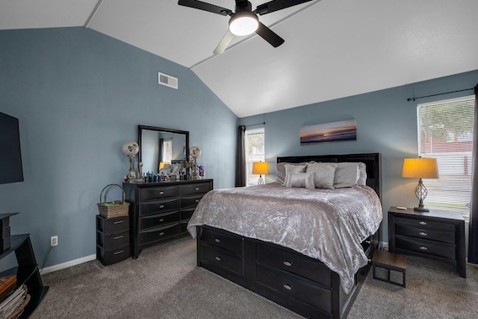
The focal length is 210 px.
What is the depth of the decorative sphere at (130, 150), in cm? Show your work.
Edges: (121, 149), (139, 149)
Actual span ≈ 25.6 cm
Span in the image = 139 − 121 = 18 px
Depth = focal length × actual span ÷ span in the image = 210 × 25.6 ÷ 18 = 298.7 cm
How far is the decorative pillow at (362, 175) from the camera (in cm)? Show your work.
Edges: (363, 162), (362, 186)
Actual span ≈ 34.9 cm
Span in the image = √((363 − 362)² + (186 − 162)²) = 24 px
Depth = focal length × actual span ÷ span in the image = 210 × 34.9 ÷ 24 = 305.4 cm
